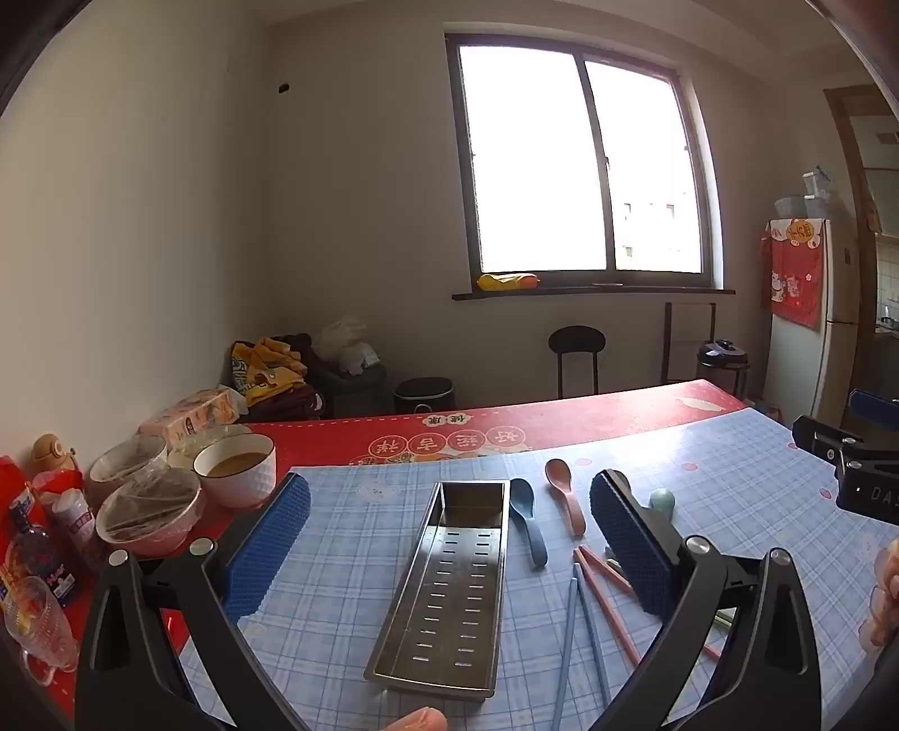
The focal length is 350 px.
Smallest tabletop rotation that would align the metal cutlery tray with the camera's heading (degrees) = 10
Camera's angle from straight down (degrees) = 75
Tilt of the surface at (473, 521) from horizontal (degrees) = 1
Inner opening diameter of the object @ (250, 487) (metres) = 0.14
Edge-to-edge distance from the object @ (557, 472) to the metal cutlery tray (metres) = 0.07
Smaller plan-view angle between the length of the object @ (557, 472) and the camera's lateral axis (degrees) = 84
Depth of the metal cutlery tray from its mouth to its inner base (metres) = 0.04
